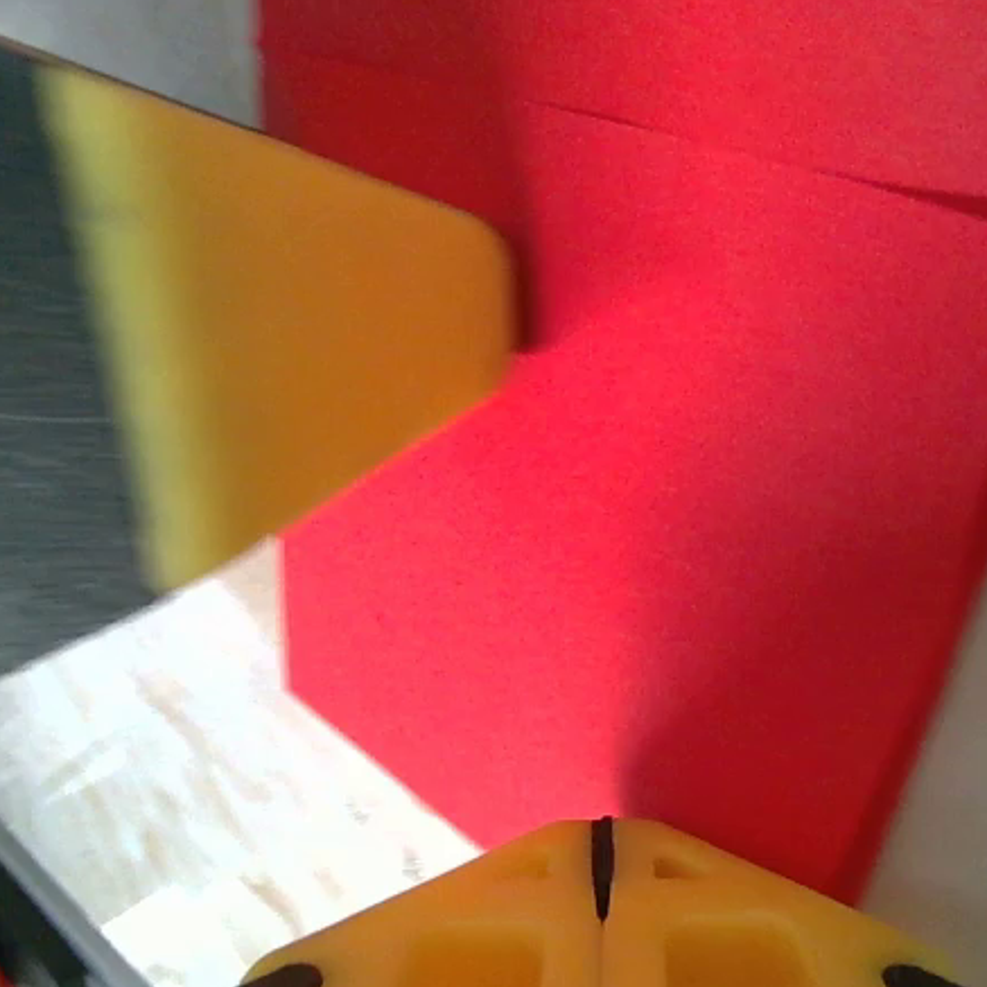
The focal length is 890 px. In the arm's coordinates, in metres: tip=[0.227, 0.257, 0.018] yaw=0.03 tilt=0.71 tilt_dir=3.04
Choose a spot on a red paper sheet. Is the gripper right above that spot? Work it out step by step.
Red paper sheet: pixel (985, 89)
Going straight down, the gripper lands at: (655, 828)
Offset right in the picture ≈ 0.026 m
Offset up in the picture ≈ 0.073 m
Picture right, in the arm's axes = (cos(yaw), sin(yaw)) = (cos(0.03), sin(0.03)) = (1.000, 0.030)
Picture up, in the arm's axes = (-sin(yaw), cos(yaw)) = (-0.030, 1.000)
Move = offset right × picture right + offset up × picture up = 0.026 × (1.000, 0.030) + 0.073 × (-0.030, 1.000) = (0.024, 0.074) m
New position = tip + move = (0.227, 0.257) + (0.024, 0.074) = (0.251, 0.331) m
Length of the move = √(0.024² + 0.074²) = 0.078 m
Lined up (within 0.02 m)? 0.078 ≥ 0.02, so no
